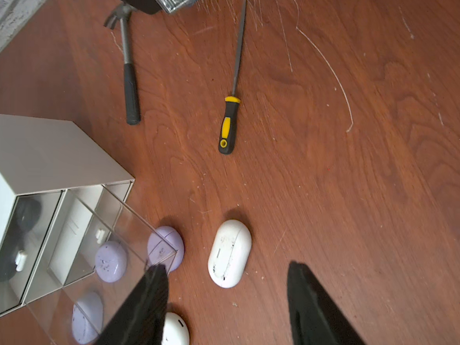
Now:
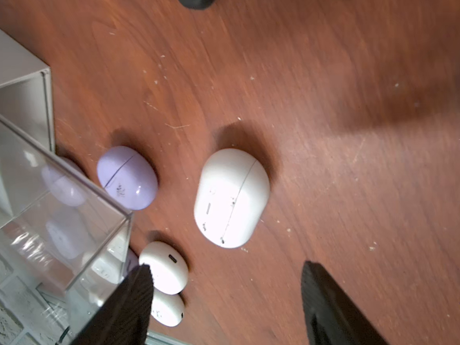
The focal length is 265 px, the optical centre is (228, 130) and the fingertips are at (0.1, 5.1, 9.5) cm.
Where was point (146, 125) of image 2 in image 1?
[185, 213]
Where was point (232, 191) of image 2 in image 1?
[232, 237]
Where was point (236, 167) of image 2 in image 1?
[234, 227]
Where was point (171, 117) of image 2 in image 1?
[202, 206]
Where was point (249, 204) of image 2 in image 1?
[241, 246]
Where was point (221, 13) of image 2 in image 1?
[234, 157]
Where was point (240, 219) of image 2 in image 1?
[235, 258]
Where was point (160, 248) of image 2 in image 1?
[172, 314]
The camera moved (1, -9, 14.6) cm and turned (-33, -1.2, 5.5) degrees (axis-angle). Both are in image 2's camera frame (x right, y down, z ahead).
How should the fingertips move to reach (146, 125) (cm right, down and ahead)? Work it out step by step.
Same point in image 1: (185, 213)
Lens distortion: small, but non-square pixels can throw off triangulation
Depth by eye ≈ 17.9 cm
Right of the camera = (x − centre x) × depth / focal length = (146 − 228) × 17.9 / 265 = -5.5 cm
Down from the camera = (y − centre y) × depth / focal length = (125 − 130) × 17.9 / 265 = -0.3 cm
From the fingertips = (right, down, depth) − fingertips = (-5.5, -0.3, 17.9) − (0.1, 5.1, 9.5) = (-5.6, -5.4, 8.4) cm
Between the fingers? no
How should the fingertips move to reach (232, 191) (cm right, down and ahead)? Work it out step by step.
Same point in image 1: (232, 237)
Lens distortion: small
With the camera's turn undone = (232, 237) rotated by (33, 1.2, -5.5) degrees = (240, 78)
Disparity in y = 78 − 191 = -113 px
Pixels from centre = 78 − 130 = -52 px
Depth = (focal length × move down − pixels from centre × move ahead) / disparity = (265 × (-9) − (-52) × 14.6) / (-113) = (-2385 − (-759.2)) / (-113) = -1625.8 / (-113) = 14.4 cm
Right of the camera ≈ 0.2 cm
Down from the camera ≈ 3.1 cm
From the fingertips = (right, down, depth) − fingertips = (0.2, 3.1, 14.4) − (0.1, 5.1, 9.5) = (0.1, -2.0, 4.9) cm
Between the fingers? no
